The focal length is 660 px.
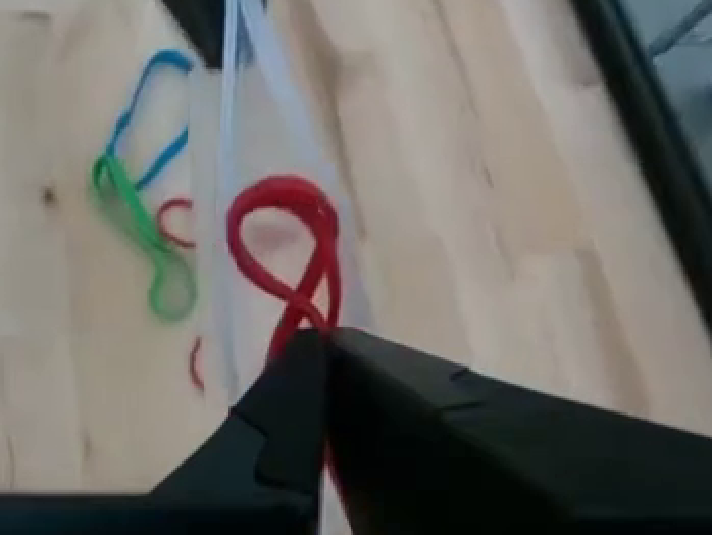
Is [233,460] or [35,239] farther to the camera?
[35,239]

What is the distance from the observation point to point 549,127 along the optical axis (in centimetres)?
38.6

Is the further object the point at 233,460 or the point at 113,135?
the point at 113,135

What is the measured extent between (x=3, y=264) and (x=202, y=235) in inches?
3.24

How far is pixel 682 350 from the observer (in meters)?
0.362

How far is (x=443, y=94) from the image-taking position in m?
0.365

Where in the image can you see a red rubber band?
(284, 268)

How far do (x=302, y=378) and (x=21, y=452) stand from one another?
188 mm

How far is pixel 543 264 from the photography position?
0.347 meters

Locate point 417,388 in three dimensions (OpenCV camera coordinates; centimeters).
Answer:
(0.7, 1.4, 7.7)

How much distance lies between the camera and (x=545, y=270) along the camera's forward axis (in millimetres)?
346

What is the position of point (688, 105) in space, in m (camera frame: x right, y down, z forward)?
(0.763, -0.380, 1.649)

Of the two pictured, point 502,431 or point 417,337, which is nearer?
point 502,431

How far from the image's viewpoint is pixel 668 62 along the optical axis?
5.533 ft

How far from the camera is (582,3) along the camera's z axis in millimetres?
432

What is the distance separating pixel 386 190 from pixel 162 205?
11.0 centimetres

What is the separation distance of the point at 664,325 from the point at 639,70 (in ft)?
0.493

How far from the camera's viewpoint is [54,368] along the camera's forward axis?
0.237 metres
